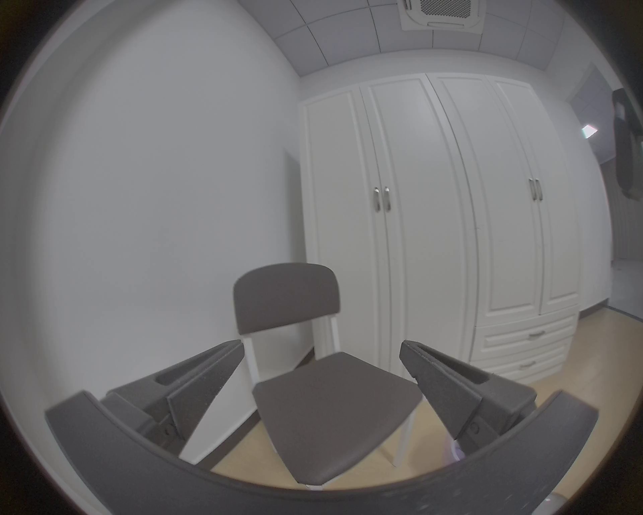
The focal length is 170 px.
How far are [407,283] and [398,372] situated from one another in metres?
0.451

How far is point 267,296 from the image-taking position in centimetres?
51.4

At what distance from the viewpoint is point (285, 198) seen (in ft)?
3.706

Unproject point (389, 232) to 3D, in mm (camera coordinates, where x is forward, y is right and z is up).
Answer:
(723, 295, 113)

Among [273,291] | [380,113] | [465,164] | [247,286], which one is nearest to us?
[247,286]

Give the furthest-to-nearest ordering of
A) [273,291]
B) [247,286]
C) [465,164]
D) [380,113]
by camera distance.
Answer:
[380,113] → [465,164] → [273,291] → [247,286]

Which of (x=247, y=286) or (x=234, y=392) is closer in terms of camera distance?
(x=247, y=286)

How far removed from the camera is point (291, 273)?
0.576 meters

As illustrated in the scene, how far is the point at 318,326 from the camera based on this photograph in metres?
0.852

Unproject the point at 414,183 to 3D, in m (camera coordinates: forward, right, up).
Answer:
(0.669, 0.408, 0.327)

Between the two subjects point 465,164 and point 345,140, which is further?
point 345,140

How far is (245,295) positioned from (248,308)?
0.133 feet

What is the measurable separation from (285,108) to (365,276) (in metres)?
1.504

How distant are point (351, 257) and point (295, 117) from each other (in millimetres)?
1435

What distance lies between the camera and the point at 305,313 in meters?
0.578

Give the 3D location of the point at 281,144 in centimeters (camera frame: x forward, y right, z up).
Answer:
(110.9, -29.4, 83.2)

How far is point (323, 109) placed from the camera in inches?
31.47

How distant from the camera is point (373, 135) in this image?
28.22 inches

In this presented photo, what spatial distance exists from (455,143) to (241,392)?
1499 mm

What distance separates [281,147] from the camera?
1120 millimetres

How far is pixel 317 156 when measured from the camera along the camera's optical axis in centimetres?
82.5

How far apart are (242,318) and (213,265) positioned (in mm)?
294

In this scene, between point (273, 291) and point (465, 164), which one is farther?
point (465, 164)
